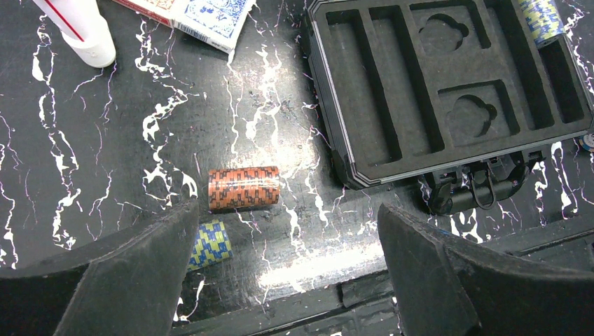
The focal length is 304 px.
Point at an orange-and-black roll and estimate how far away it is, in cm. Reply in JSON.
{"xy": [244, 188], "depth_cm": 28.9}
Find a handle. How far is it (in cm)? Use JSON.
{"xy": [476, 190], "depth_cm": 35.1}
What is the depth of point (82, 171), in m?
0.299
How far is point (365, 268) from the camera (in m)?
0.339
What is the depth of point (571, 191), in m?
0.408
